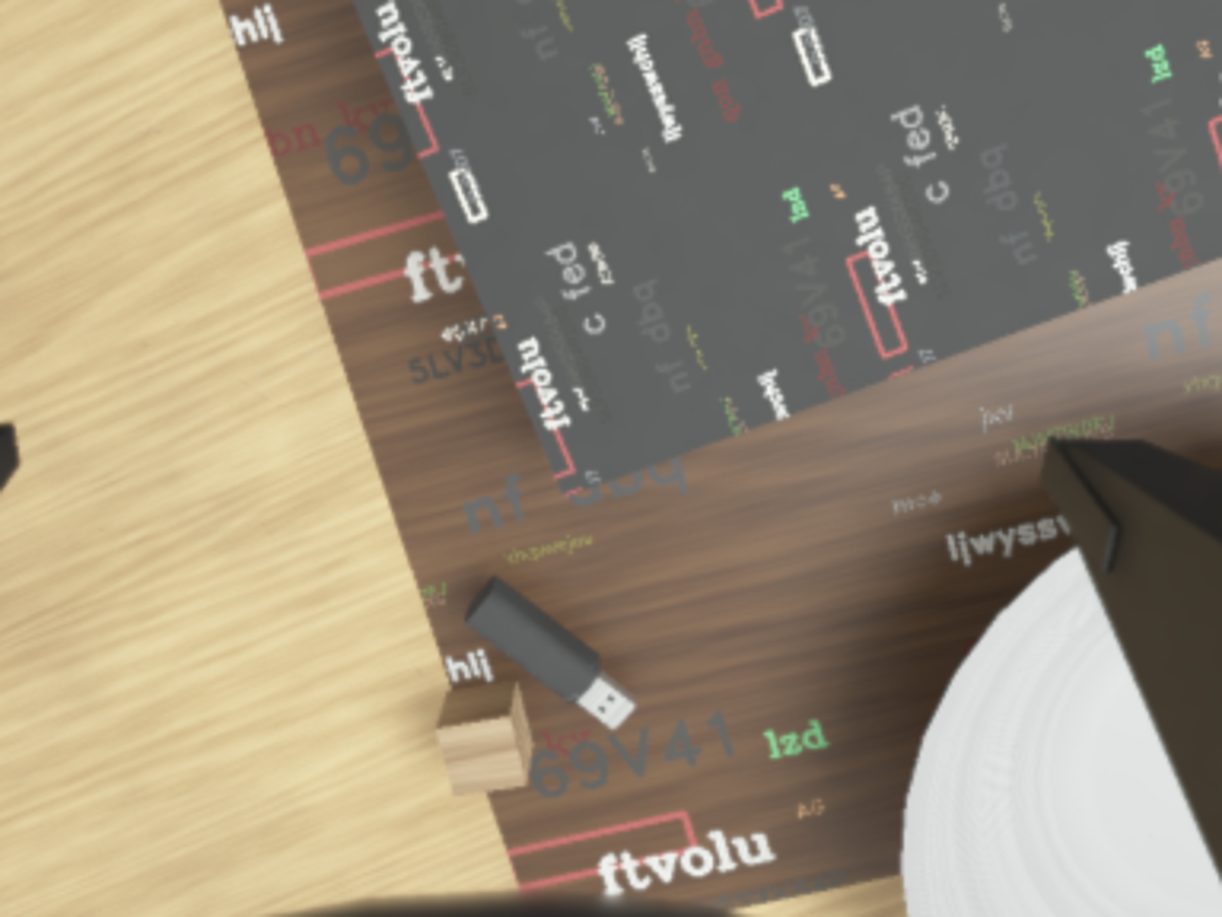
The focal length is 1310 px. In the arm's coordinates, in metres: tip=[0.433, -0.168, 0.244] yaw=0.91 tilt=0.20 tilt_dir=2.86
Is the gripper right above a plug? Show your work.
Plug: at (548, 651)
Going straight down, the gripper lands at: (593, 207)
Error right in the image ~ -0.008 m
Error up in the image ~ -0.106 m
Image right, in the arm's axes = (cos(yaw), sin(yaw)) = (cos(0.91), sin(0.91)) = (0.614, 0.790)
Image up, in the arm's axes = (-sin(yaw), cos(yaw)) = (-0.790, 0.614)
Move = error right * image right + error up * image up = -0.008 * (0.614, 0.790) + (-0.106) * (-0.790, 0.614) = (0.079, -0.071) m
Target = tip + move = (0.433, -0.168) + (0.079, -0.071) = (0.512, -0.239) m
Length of the move = sqrt(0.079**2 + (-0.071)**2) = 0.106 m
Lined up (within 0.02 m)? 0.106 >= 0.02, so no
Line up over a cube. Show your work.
Cube: at (485, 740)
Going straight down, the gripper lands at: (593, 207)
Error right in the image ~ -0.022 m
Error up in the image ~ -0.127 m
Image right, in the arm's axes = (cos(yaw), sin(yaw)) = (cos(0.91), sin(0.91)) = (0.614, 0.790)
Image up, in the arm's axes = (-sin(yaw), cos(yaw)) = (-0.790, 0.614)
Move = error right * image right + error up * image up = -0.022 * (0.614, 0.790) + (-0.127) * (-0.790, 0.614) = (0.087, -0.095) m
Target = tip + move = (0.433, -0.168) + (0.087, -0.095) = (0.520, -0.263) m
Length of the move = sqrt(0.087**2 + (-0.095)**2) = 0.129 m
Lined up before moving (within 0.02 m)? 0.129 >= 0.02, so no
